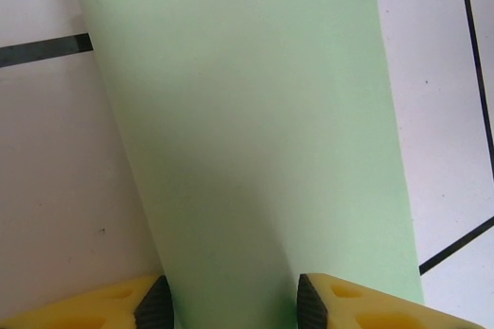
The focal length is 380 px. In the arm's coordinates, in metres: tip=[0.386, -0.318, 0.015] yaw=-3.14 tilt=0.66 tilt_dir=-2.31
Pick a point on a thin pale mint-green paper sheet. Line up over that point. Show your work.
Thin pale mint-green paper sheet: pixel (250, 95)
Spot straight below the gripper: (228, 287)
Offset right in the image ~ 0.006 m
Offset up in the image ~ 0.050 m
Image right, in the arm's axes = (cos(yaw), sin(yaw)) = (cos(-3.14), sin(-3.14)) = (-1.000, -0.002)
Image up, in the arm's axes = (-sin(yaw), cos(yaw)) = (0.002, -1.000)
Move = offset right * image right + offset up * image up = 0.006 * (-1.000, -0.002) + 0.050 * (0.002, -1.000) = (-0.006, -0.050) m
Target = tip + move = (0.386, -0.318) + (-0.006, -0.050) = (0.380, -0.368) m
Length of the move = sqrt((-0.006)**2 + (-0.050)**2) = 0.050 m
Lined up before moving (within 0.02 m)? 0.050 >= 0.02, so no
